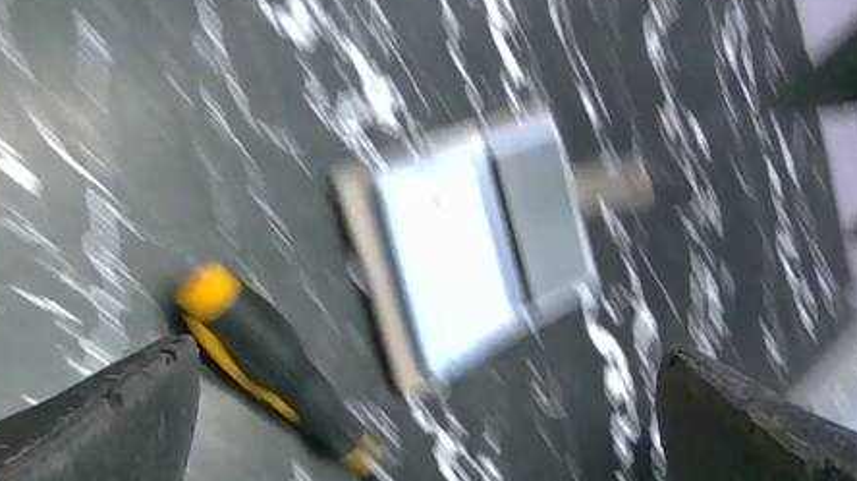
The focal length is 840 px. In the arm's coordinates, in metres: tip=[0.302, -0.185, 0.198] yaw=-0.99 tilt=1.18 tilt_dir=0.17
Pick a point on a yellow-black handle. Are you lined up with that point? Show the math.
Yellow-black handle: pixel (244, 335)
Spot straight below the gripper: (50, 359)
Error right in the image ≈ 0.059 m
Error up in the image ≈ 0.009 m
Image right, in the arm's axes = (cos(yaw), sin(yaw)) = (cos(-0.99), sin(-0.99)) = (0.549, -0.836)
Image up, in the arm's axes = (-sin(yaw), cos(yaw)) = (0.836, 0.549)
Move = error right * image right + error up * image up = 0.059 * (0.549, -0.836) + 0.009 * (0.836, 0.549) = (0.040, -0.044) m
Goal = tip + move = (0.302, -0.185) + (0.040, -0.044) = (0.342, -0.229) m
Length of the move = sqrt(0.040^2 + (-0.044)^2) = 0.059 m
Lined up (within 0.02 m)? 0.059 >= 0.02, so no
